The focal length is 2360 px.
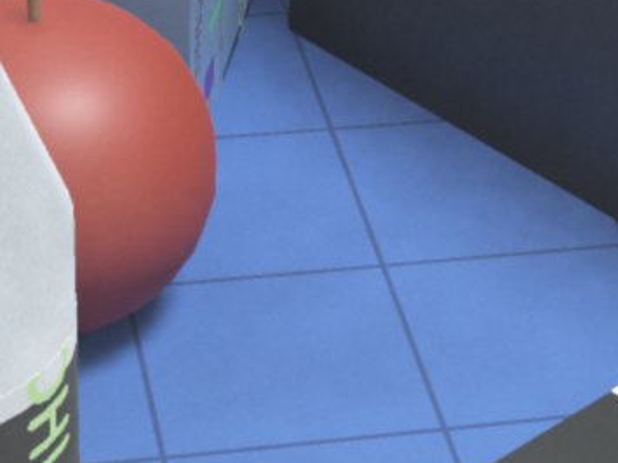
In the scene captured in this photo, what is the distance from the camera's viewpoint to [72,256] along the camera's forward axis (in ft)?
1.075

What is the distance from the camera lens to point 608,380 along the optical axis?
1.564 ft

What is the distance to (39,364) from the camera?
0.324 m

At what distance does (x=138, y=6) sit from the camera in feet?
1.664

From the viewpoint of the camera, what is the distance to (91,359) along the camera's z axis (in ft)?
1.564

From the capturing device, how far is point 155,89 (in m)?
0.454

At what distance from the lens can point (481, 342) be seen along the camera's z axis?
0.486m
